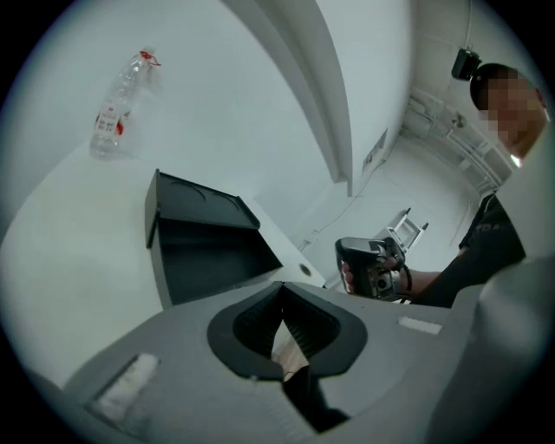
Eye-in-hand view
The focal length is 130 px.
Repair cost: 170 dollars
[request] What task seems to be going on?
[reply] Handling items at a table
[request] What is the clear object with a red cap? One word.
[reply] Bottle
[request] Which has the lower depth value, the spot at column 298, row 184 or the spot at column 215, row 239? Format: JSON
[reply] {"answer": "spot at column 215, row 239"}
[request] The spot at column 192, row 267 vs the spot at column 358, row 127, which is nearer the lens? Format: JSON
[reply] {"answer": "spot at column 192, row 267"}
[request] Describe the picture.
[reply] A fisheye view over a gripper shows a white table with an open black box and a clear plastic bottle, while a person in dark clothing holds a device on the right.
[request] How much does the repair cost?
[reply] The repair costs 170 dollars.
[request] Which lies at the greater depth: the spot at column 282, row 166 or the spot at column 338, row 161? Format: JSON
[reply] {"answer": "spot at column 338, row 161"}
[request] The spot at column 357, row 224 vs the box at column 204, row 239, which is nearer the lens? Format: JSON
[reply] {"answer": "box at column 204, row 239"}
